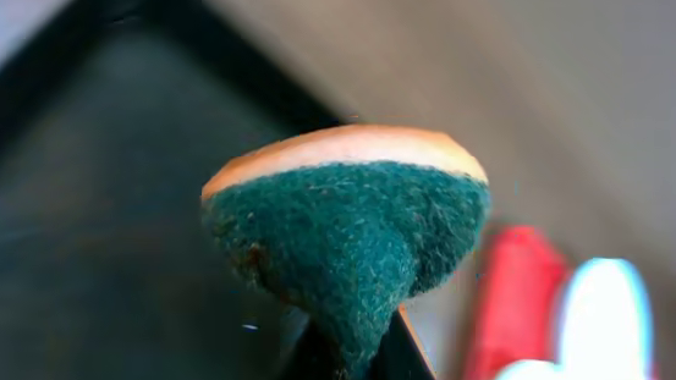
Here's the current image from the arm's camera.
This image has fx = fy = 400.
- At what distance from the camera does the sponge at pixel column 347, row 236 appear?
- 0.073 metres
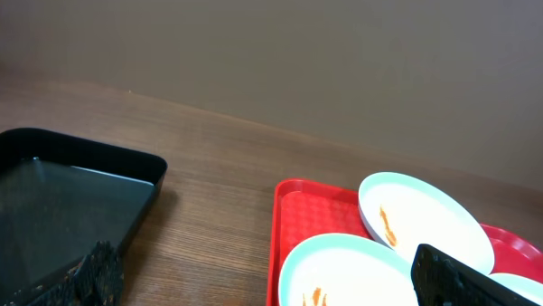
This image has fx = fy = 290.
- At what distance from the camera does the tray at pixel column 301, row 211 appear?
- 0.394 metres
